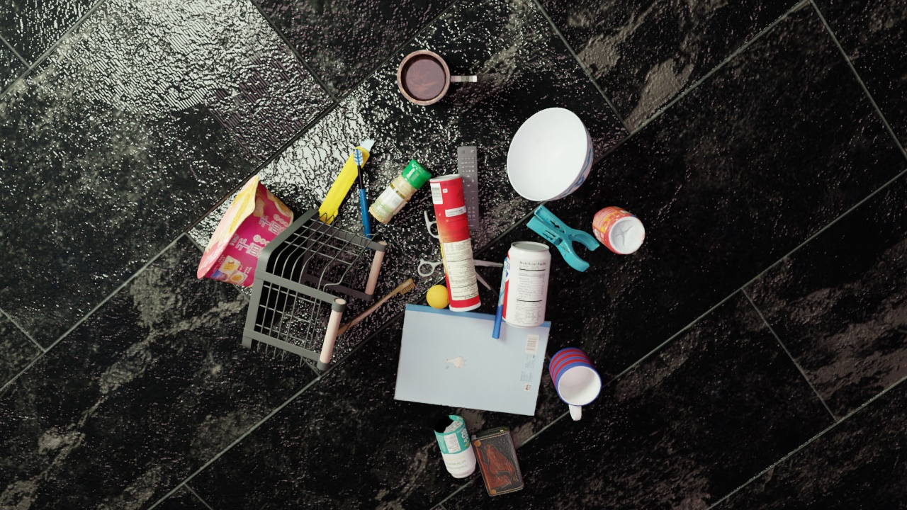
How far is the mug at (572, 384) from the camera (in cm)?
111.5
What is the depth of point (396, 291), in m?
1.09
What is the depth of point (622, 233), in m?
0.98
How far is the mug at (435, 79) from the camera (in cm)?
96.5
